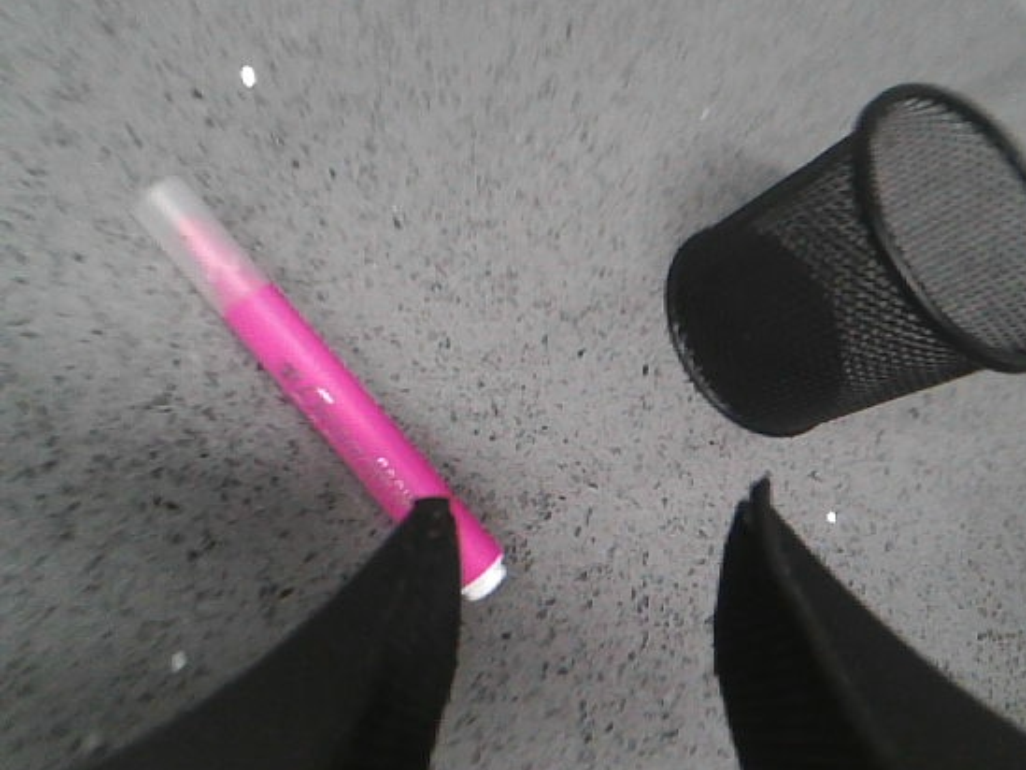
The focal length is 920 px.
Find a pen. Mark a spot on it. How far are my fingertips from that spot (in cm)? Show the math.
Where the fingertips would meet: pixel (596, 564), depth ≈ 11.6 cm
Pen: pixel (309, 372), depth ≈ 23.3 cm
Ahead = object depth − fingertip depth = 23.3 − 11.6 = 11.7 cm
Right of the fingertips ≈ -7.3 cm
Down from the fingertips ≈ -1.5 cm
Straight-line distance = √(ahead² + right² + down²) = √(11.7² + (-7.3)² + (-1.5)²) = 13.9 cm
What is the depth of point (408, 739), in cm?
8.4
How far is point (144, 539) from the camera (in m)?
0.21
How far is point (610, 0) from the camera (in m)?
0.36
